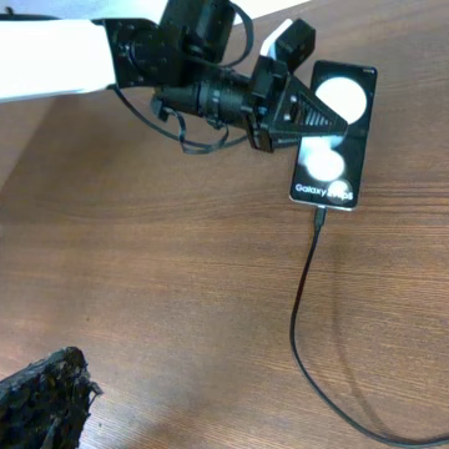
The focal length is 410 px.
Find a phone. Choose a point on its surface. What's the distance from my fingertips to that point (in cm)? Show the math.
Where the fingertips would meet: pixel (283, 371), depth: about 9.5 cm
Phone: pixel (331, 156), depth: about 42.4 cm
Forward = object depth - fingertip depth = 42.4 - 9.5 = 32.9 cm
Right of the fingertips: about 4.9 cm
Down from the fingertips: about -10.4 cm
Straight-line distance = sqrt(forward^2 + right^2 + down^2) = sqrt(32.9^2 + 4.9^2 + (-10.4)^2) = 34.9 cm
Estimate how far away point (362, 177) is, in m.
0.456
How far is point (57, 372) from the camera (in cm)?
8.3
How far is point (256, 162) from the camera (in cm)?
55.0
